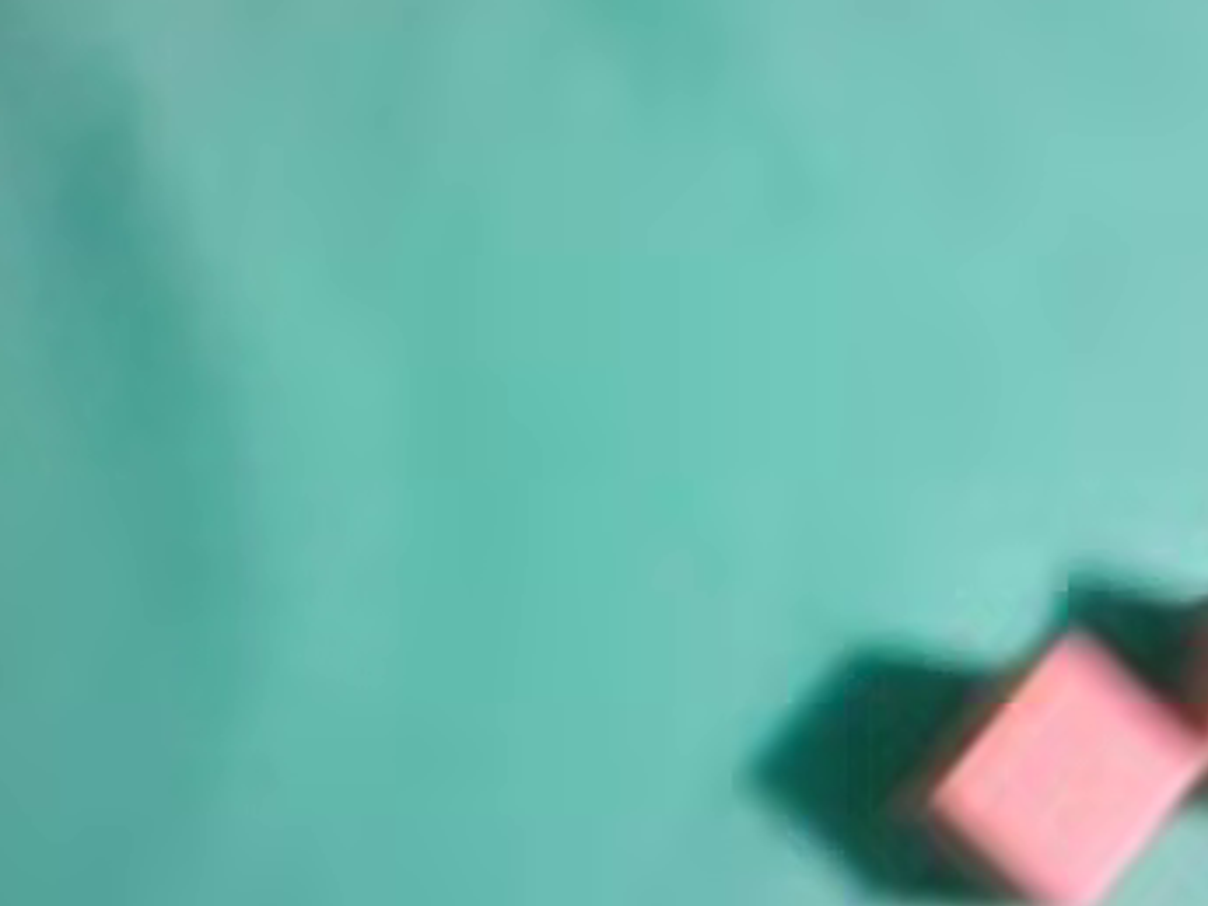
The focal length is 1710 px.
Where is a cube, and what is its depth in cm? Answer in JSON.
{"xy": [1052, 795], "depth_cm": 25.5}
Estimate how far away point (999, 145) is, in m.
0.297
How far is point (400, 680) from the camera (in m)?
0.271
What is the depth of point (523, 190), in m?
0.283
